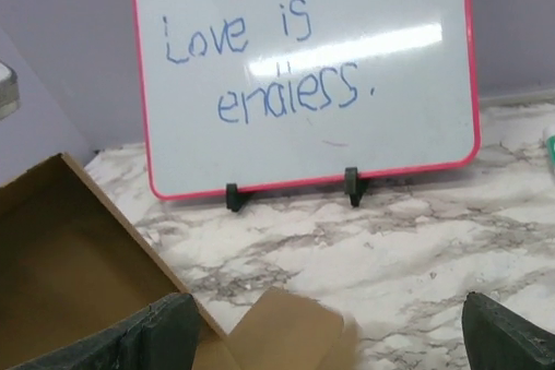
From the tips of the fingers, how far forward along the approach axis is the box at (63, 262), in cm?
14.7
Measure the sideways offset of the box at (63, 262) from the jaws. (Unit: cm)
left 21.6
